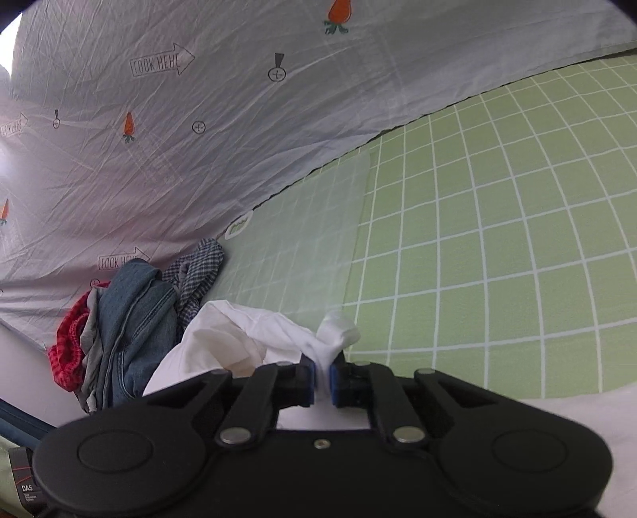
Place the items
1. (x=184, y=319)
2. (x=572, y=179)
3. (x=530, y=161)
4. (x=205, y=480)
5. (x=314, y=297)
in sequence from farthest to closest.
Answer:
(x=184, y=319) → (x=314, y=297) → (x=530, y=161) → (x=572, y=179) → (x=205, y=480)

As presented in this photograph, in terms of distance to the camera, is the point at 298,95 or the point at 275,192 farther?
the point at 275,192

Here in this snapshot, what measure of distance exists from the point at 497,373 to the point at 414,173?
22.0cm

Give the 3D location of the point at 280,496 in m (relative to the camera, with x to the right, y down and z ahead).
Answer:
(-0.007, 0.037, 0.040)

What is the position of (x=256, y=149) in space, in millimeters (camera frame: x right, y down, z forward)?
(-121, -226, 487)

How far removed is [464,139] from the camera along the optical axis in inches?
10.48

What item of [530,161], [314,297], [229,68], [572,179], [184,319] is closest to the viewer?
[572,179]

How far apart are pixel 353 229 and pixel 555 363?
23.7 centimetres

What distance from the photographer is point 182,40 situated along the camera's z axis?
1.012ft

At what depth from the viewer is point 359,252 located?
11.69 inches

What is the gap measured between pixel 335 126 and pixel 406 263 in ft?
0.919

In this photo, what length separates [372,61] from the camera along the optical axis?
12.61 inches

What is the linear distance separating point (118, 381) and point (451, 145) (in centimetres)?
57.2

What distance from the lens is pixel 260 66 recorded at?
35.4 centimetres

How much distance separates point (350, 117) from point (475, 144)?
0.211m

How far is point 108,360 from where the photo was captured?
38.5 cm

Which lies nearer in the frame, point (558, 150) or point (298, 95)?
point (558, 150)

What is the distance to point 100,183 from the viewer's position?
532mm

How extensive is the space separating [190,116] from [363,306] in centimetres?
45.5

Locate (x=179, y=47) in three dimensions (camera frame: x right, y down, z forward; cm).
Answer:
(-22.7, -35.6, 31.9)

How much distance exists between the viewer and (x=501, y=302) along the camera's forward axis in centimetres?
17.5

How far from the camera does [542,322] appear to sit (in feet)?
0.488
